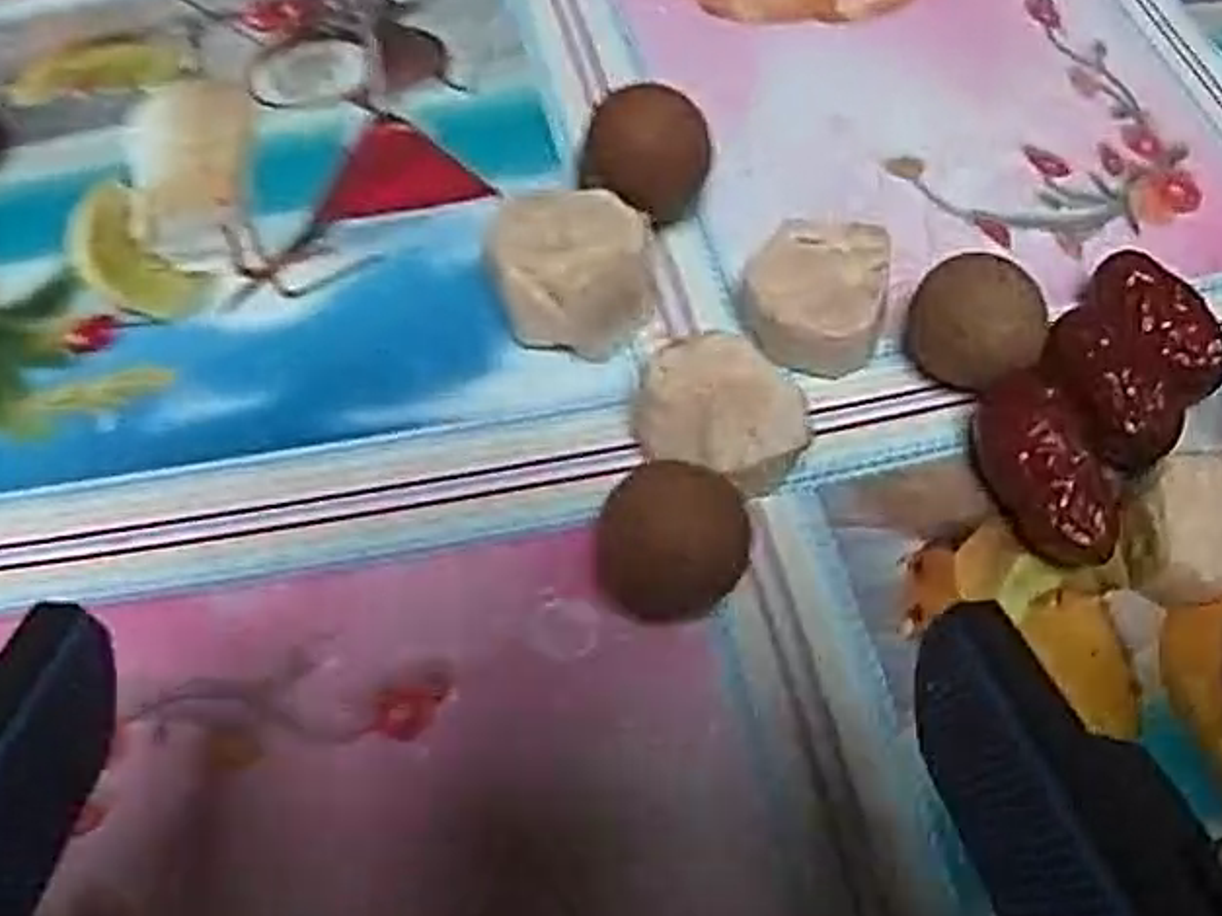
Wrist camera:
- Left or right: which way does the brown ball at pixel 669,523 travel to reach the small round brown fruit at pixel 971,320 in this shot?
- right
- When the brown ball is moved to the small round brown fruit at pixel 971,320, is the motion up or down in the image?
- up
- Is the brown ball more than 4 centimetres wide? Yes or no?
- no
